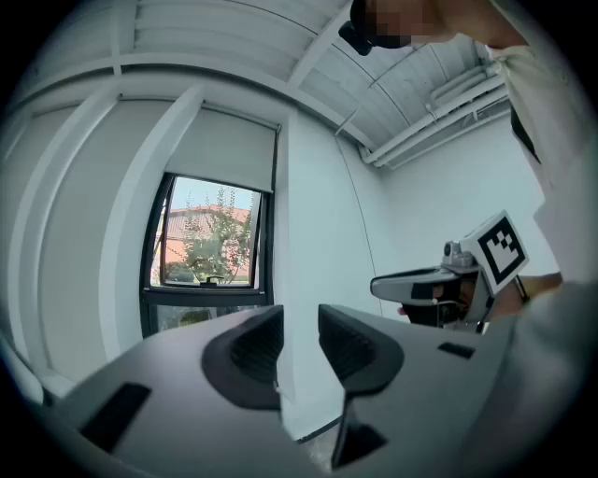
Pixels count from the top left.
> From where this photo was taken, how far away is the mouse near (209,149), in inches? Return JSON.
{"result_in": null}
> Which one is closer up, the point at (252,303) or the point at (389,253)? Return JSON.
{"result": "point at (252,303)"}
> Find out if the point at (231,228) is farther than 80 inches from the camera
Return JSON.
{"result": false}
